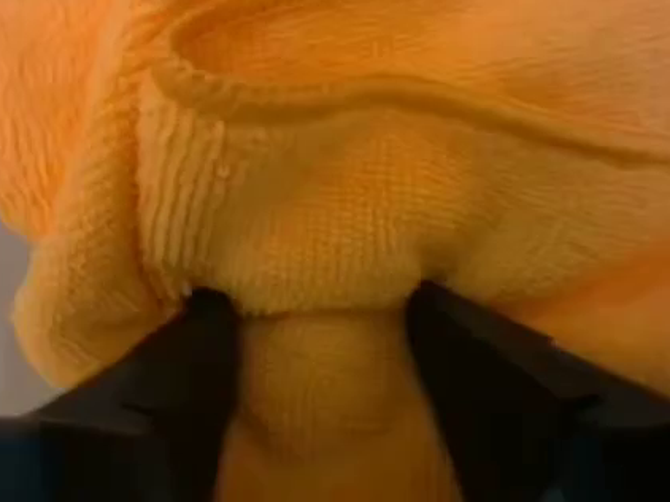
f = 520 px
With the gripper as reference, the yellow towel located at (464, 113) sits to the right.
